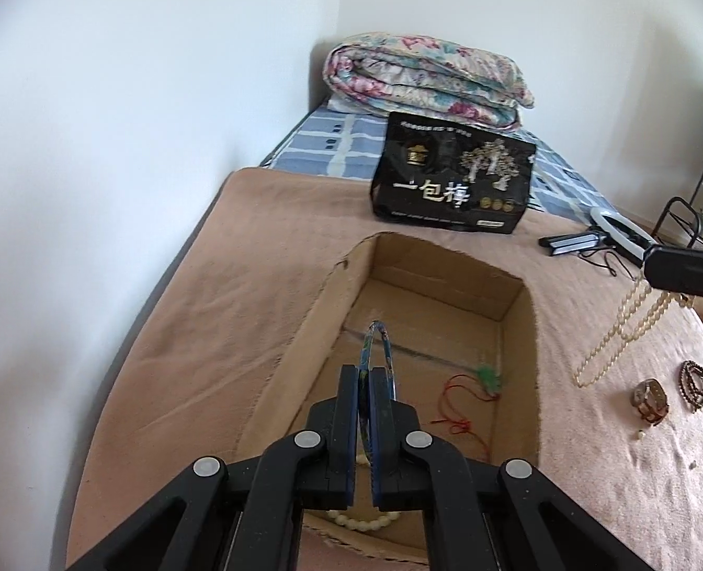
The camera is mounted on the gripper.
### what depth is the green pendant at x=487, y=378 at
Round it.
Around 26 cm.

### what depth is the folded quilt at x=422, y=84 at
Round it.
Around 90 cm.

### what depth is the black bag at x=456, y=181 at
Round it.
Around 41 cm.

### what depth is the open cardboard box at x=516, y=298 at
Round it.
Around 29 cm.

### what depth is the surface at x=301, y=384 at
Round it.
Around 22 cm.

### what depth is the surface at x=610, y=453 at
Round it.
Around 20 cm.

